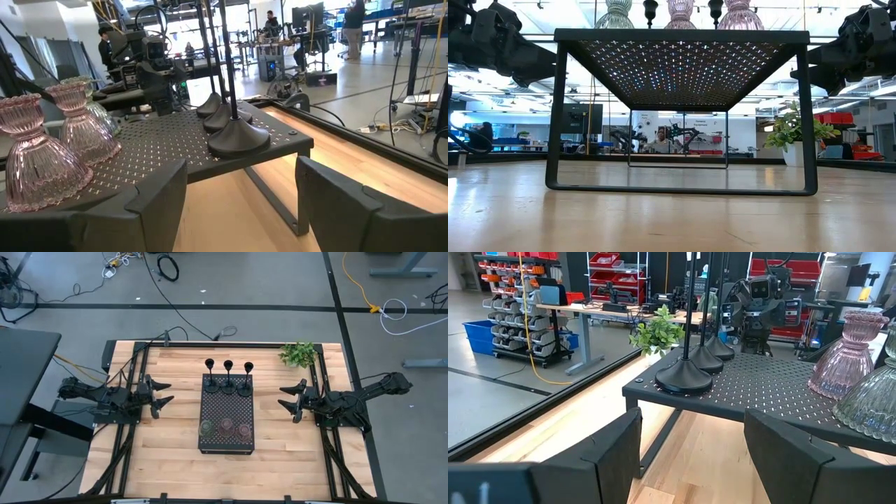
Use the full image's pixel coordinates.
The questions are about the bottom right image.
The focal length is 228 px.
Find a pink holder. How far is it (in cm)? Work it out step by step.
Location: (848, 357)
Edge pixels: (827, 396), (876, 312)
Span in the image = √((876 - 827)² + (396 - 312)²) = 97 px
Real span ≈ 10.5 cm
Distance from the camera = focal length · real span / span in the image = 228 · 10.5 / 97 = 24.7 cm
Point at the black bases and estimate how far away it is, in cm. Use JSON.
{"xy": [683, 378], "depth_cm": 24.9}
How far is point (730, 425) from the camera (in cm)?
43.2
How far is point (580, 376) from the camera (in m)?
2.65
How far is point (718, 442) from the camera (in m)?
0.38
